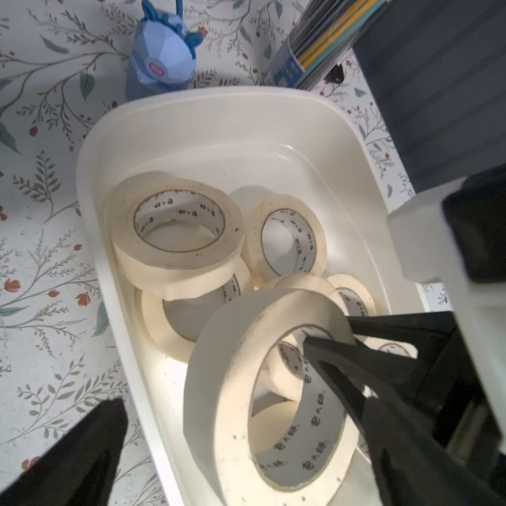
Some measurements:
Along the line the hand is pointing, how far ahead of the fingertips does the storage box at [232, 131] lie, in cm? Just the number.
29.7
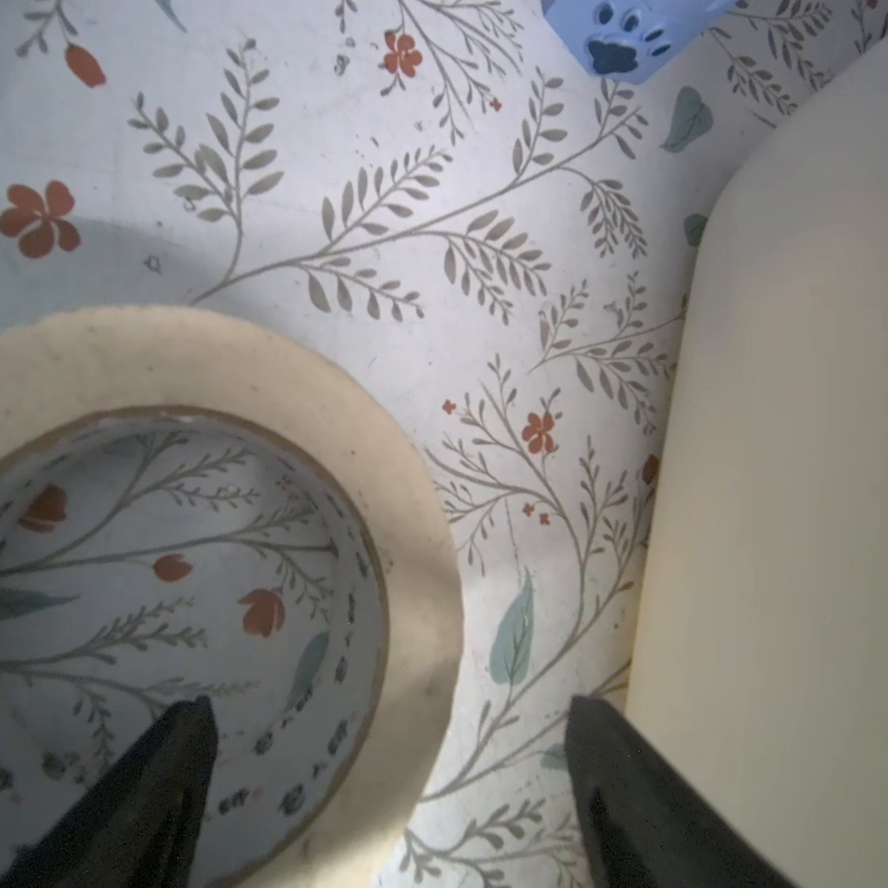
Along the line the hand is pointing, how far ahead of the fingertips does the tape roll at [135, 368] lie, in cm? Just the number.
2.0
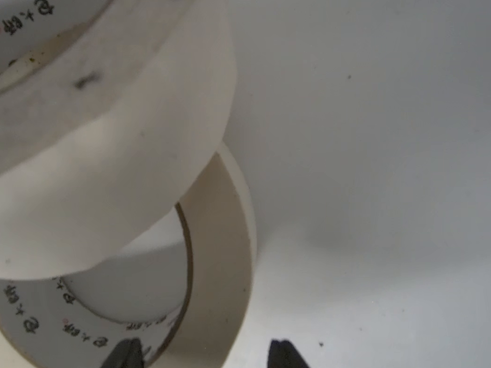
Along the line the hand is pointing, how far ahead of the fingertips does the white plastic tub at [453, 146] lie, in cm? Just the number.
4.8
